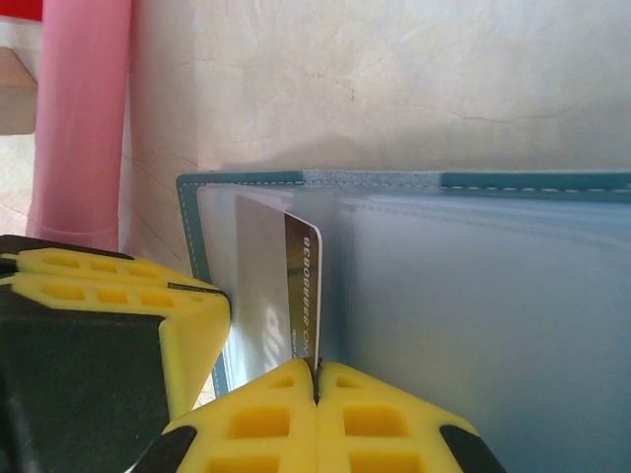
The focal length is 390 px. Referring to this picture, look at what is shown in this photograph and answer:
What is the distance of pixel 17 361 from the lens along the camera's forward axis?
0.080 meters

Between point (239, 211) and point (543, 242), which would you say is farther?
point (239, 211)

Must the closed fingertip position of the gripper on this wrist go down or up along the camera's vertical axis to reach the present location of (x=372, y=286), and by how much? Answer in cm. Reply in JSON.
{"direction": "up", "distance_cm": 2.3}

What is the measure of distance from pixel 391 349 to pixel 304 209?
0.043 meters

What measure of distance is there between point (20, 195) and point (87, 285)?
177 mm

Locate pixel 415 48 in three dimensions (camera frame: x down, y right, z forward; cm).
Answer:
(-4.1, 2.3, 8.4)

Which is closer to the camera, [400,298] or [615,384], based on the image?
[615,384]

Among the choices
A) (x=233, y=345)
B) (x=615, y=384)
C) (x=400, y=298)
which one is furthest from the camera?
(x=233, y=345)

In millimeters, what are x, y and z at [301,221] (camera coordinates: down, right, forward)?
(-4, -2, 97)

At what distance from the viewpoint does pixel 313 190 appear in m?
0.105

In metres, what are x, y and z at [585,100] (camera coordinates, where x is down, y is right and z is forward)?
(-0.025, 0.050, 0.070)

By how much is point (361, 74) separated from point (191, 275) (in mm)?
102

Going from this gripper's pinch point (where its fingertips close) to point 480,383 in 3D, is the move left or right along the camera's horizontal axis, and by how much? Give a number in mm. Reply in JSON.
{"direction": "right", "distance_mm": 36}

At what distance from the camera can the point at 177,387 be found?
0.106 meters

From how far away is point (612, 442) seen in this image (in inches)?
2.88

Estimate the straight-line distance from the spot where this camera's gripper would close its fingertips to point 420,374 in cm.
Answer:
2.6

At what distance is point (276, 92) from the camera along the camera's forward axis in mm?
108

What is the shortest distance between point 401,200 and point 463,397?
0.048 metres

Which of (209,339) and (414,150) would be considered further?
(209,339)

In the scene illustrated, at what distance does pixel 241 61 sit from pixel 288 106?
0.83 inches

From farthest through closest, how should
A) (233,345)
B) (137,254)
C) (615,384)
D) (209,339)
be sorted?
(137,254), (233,345), (209,339), (615,384)

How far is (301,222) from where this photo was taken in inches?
3.83

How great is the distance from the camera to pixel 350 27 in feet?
0.297

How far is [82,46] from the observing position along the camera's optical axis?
118 mm

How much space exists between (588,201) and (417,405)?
48 millimetres

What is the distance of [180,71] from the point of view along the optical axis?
0.127 m

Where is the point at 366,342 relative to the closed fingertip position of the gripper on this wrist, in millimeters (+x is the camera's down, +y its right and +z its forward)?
(-7, 13, 10)
